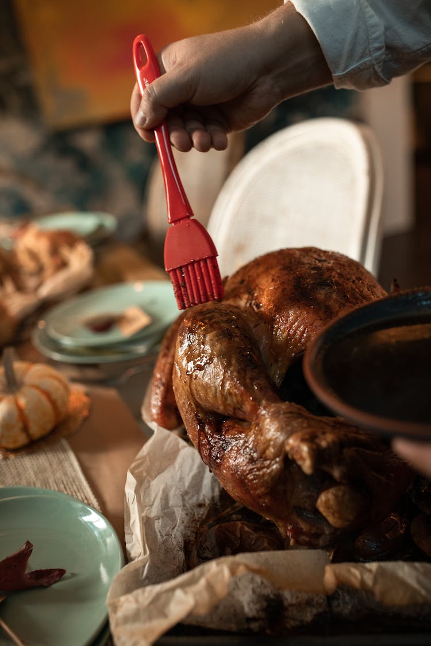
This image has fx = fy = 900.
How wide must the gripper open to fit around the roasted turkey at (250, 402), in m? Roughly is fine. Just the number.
0.25

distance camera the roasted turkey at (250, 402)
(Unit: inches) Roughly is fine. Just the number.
30

